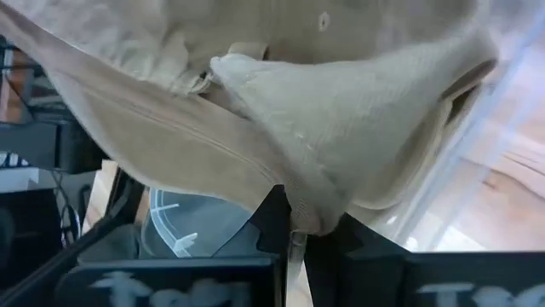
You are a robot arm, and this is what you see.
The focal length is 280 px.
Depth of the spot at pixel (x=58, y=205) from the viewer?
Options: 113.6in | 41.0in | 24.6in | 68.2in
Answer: 113.6in
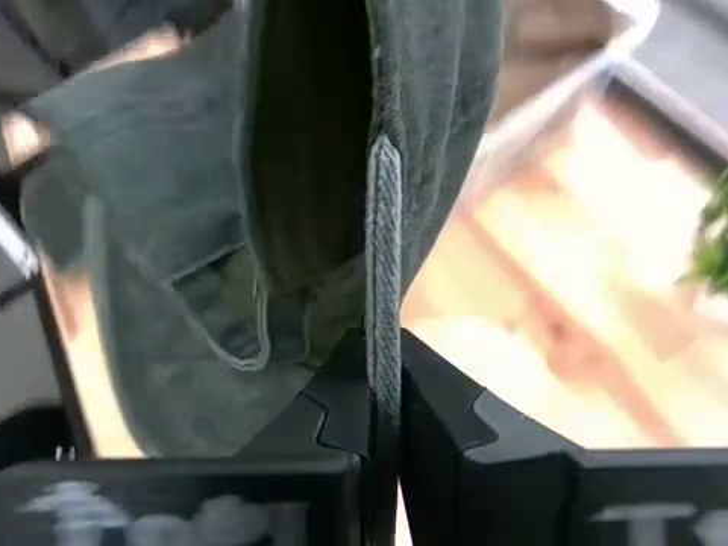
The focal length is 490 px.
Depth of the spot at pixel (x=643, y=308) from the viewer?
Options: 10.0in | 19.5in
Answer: 19.5in
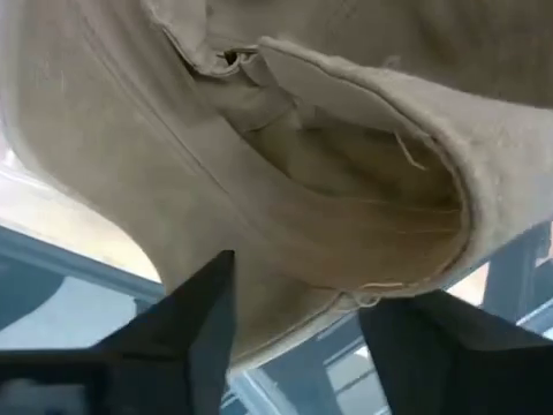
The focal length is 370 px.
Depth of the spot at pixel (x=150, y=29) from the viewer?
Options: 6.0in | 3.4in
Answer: 6.0in
